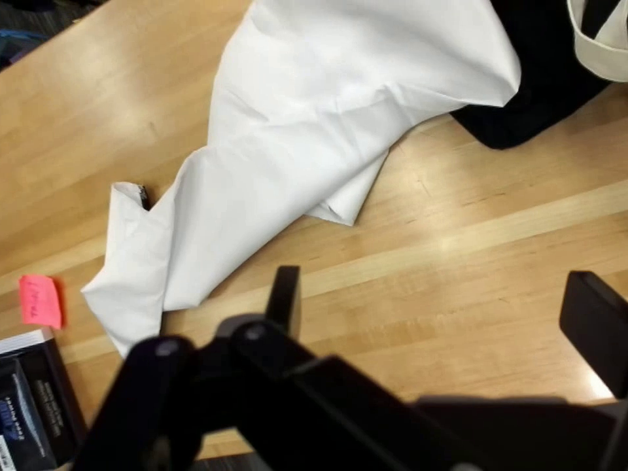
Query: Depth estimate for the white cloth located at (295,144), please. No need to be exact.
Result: Depth: 50 centimetres.
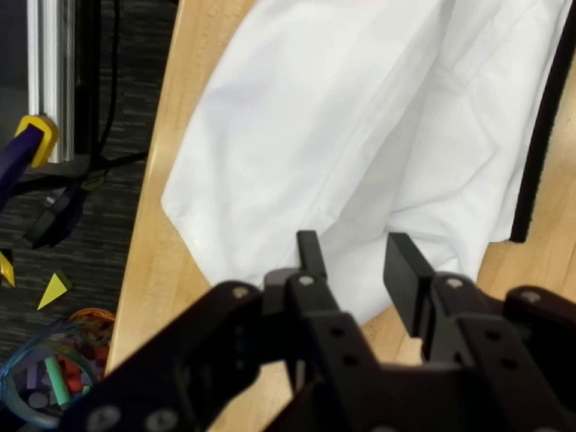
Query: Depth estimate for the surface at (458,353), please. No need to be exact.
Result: Depth: 10 centimetres.
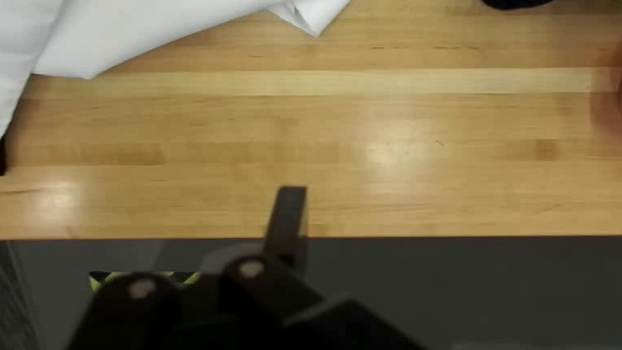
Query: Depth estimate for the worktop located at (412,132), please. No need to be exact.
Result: Depth: 61 centimetres.
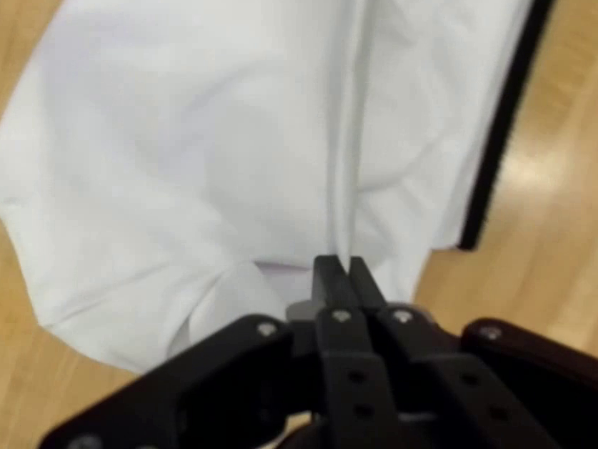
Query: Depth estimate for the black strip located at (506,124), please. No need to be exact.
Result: Depth: 31 centimetres.
